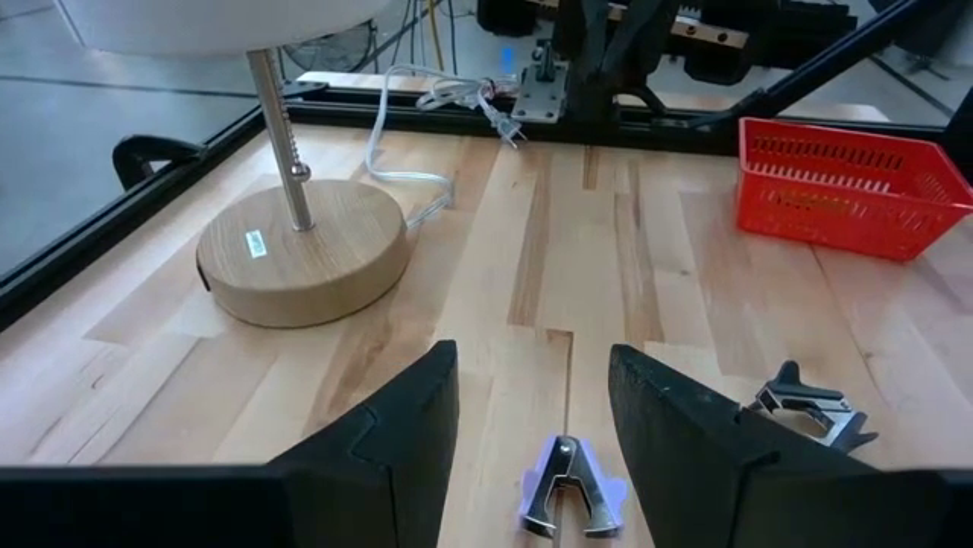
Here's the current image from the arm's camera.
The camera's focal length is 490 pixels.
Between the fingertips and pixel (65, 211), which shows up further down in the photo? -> The fingertips.
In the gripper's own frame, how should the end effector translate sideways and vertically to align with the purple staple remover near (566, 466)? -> Right by 2.5 cm / down by 10.8 cm.
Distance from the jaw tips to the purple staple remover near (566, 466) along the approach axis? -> 9.2 cm.
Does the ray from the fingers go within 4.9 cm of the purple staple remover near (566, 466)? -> Nope.
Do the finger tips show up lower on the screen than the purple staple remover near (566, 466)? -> Nope.
